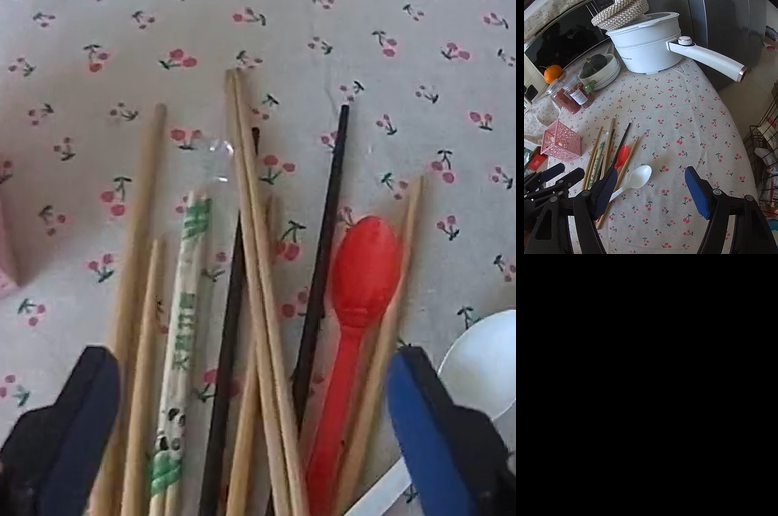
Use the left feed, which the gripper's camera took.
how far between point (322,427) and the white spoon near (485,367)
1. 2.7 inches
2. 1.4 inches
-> 1
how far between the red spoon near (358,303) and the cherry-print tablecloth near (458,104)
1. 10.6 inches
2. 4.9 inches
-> 2
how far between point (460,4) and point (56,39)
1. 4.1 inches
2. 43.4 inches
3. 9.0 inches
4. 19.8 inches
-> 3
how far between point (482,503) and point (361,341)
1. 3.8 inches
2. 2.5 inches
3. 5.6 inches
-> 3
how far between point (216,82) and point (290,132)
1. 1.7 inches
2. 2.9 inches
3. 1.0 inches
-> 1
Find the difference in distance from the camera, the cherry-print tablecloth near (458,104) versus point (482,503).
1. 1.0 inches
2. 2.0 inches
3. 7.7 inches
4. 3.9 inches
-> 3
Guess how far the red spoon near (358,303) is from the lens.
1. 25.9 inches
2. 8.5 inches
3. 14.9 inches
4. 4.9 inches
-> 2
